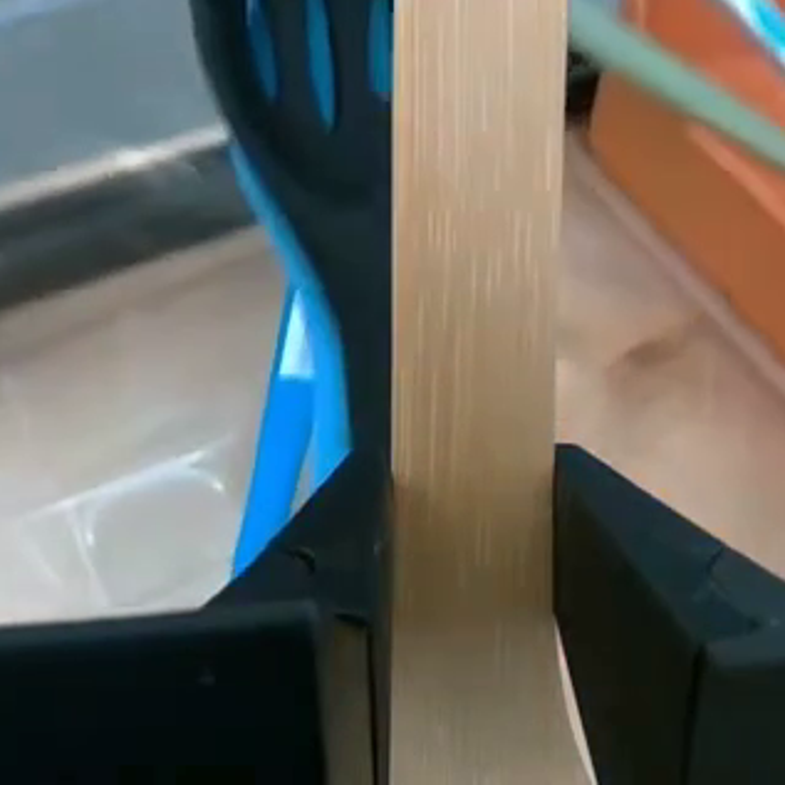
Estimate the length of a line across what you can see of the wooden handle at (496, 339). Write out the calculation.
Actual size ~ 1.8 cm
Edges: (394, 339), (553, 339)
Size in pixels = 553 - 394 = 159 px
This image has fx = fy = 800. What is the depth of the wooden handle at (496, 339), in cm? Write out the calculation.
Distance from the camera = focal length * actual size / size in pixels = 800 * 1.8 / 159 = 9.1 cm
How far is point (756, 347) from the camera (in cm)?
26.2
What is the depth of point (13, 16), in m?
0.291
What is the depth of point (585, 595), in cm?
8.6
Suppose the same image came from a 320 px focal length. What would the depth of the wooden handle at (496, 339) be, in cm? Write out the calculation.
Distance from the camera = focal length * actual size / size in pixels = 320 * 1.8 / 159 = 3.6 cm
